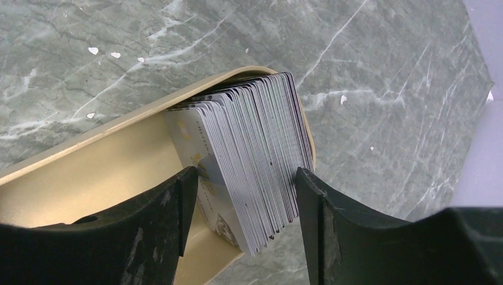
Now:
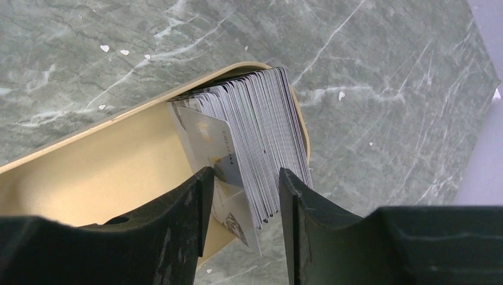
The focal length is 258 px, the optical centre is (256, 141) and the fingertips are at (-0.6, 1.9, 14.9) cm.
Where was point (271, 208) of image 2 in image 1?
[278, 225]
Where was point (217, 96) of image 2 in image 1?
[221, 105]
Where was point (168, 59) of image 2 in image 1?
[164, 62]
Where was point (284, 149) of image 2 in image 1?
[291, 160]
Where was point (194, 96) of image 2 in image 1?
[195, 104]
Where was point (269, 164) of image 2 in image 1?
[276, 179]
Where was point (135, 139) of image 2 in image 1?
[129, 151]
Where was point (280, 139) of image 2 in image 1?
[287, 151]
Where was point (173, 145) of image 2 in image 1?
[170, 156]
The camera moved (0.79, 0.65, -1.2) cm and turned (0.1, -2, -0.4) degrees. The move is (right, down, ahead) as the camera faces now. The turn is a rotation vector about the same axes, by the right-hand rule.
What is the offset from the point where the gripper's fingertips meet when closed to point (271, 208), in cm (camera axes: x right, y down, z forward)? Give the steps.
Match in image 1: (278, 225)
Lens distortion: small
Corrected for the turn = (278, 225) rotated by (-0.1, 2, 0.4) degrees = (287, 226)
Shift in y = 226 - 208 = 18 px
Pixels from centre = 226 - 141 = 85 px
Depth = (focal length · move down - pixels from centre · move ahead) / shift = (258 · 0.65 - 85 · (-1.2)) / 18 = (167.7 - (-102)) / 18 = 269.7 / 18 = 15.0 cm
Right of the camera = (x - centre x) · depth / focal length = (271 - 256) · 15.0 / 258 = 0.9 cm
Down from the camera = (y - centre y) · depth / focal length = (208 - 141) · 15.0 / 258 = 3.9 cm
Offset = (right, down, depth) - fingertips = (0.9, 3.9, 15.0) - (-0.6, 1.9, 14.9) = (1.5, 2.0, 0.1) cm
If I closed now, would that point be between the fingertips? maybe
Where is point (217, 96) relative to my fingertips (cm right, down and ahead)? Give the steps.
Match in image 1: (221, 105)
Lens distortion: small
Corrected for the turn = (221, 105) rotated by (-0.1, 2, 0.4) degrees = (230, 105)
Shift in x = 230 - 217 = 13 px
Pixels from centre = 230 - 256 = -26 px
Depth = (focal length · move right - pixels from centre · move ahead) / shift = (258 · 0.79 - (-26) · (-1.2)) / 13 = (203.82 - 31.2) / 13 = 172.62 / 13 = 13.3 cm
Right of the camera = (x - centre x) · depth / focal length = (217 - 256) · 13.3 / 258 = -2.0 cm
Down from the camera = (y - centre y) · depth / focal length = (96 - 141) · 13.3 / 258 = -2.3 cm
Offset = (right, down, depth) - fingertips = (-2.0, -2.3, 13.3) - (-0.6, 1.9, 14.9) = (-1.4, -4.2, -1.6) cm
If I closed now, would that point be between the fingertips? no
